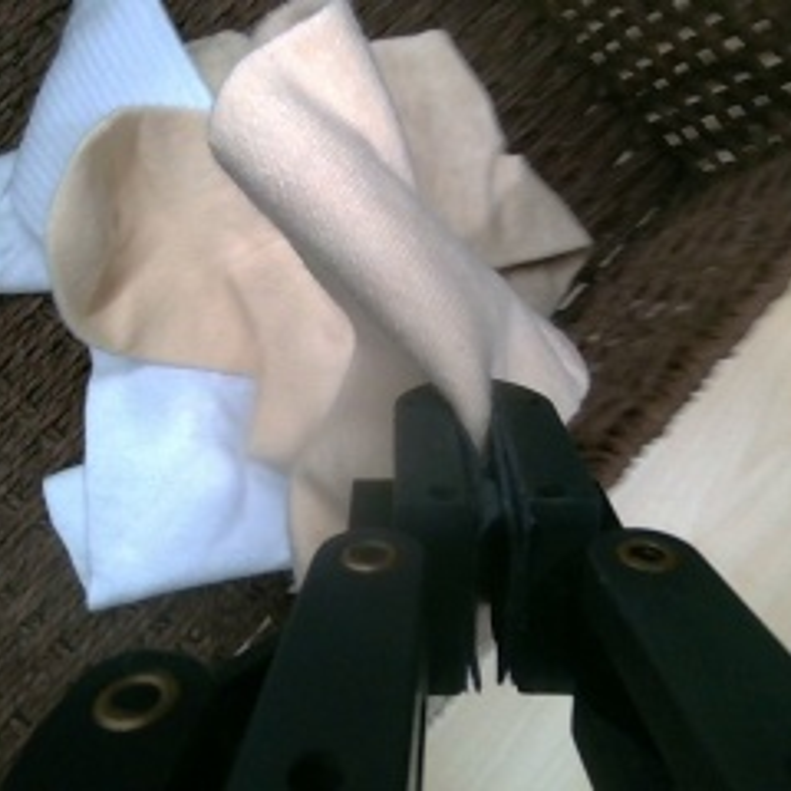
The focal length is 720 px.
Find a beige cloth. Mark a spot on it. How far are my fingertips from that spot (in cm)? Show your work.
Where the fingertips would meet: pixel (460, 443), depth ≈ 11.4 cm
Beige cloth: pixel (163, 311), depth ≈ 22.4 cm
Forward = object depth - fingertip depth = 22.4 - 11.4 = 11.0 cm
Right of the fingertips ≈ -8.4 cm
Down from the fingertips ≈ -3.4 cm
Straight-line distance = √(forward² + right² + down²) = √(11.0² + (-8.4)² + (-3.4)²) = 14.3 cm
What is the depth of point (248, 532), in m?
0.23
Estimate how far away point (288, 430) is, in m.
0.22
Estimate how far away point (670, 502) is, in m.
0.30
